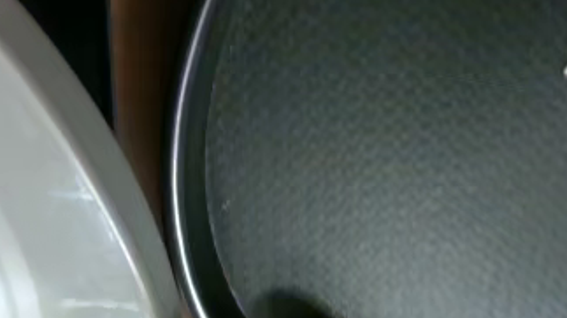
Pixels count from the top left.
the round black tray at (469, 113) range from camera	22 centimetres
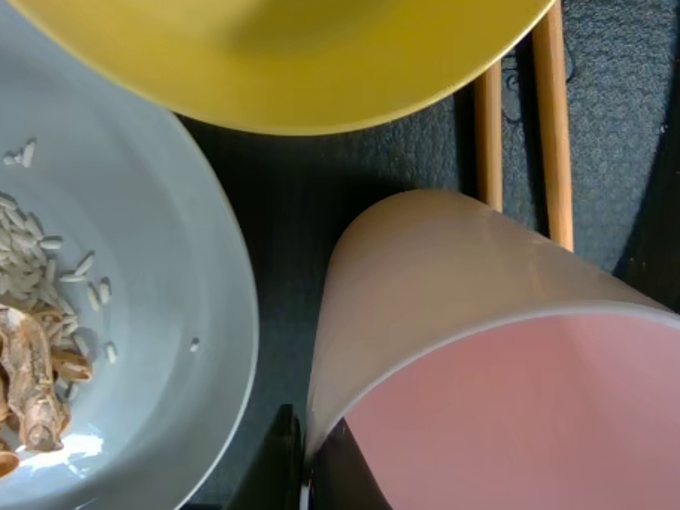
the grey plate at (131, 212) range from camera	13 centimetres
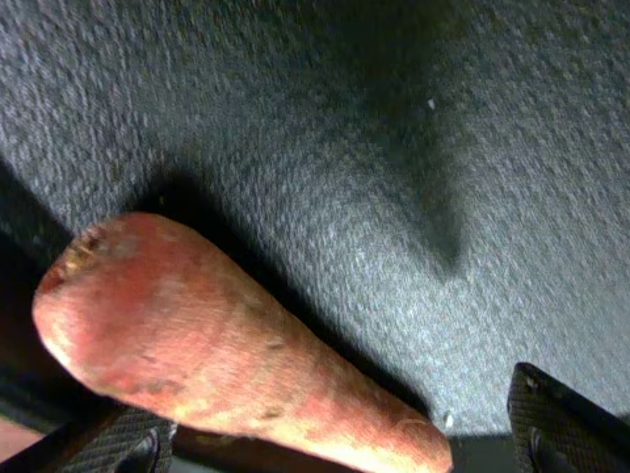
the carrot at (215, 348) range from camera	8 centimetres
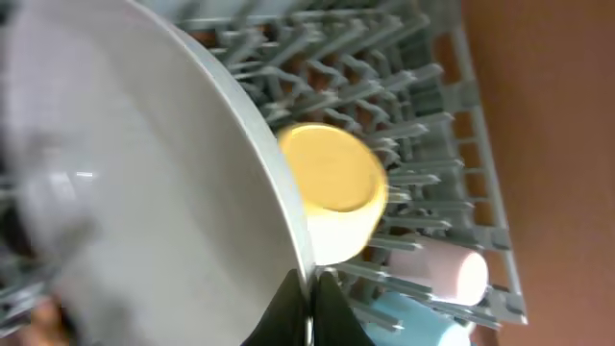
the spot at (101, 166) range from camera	15 centimetres
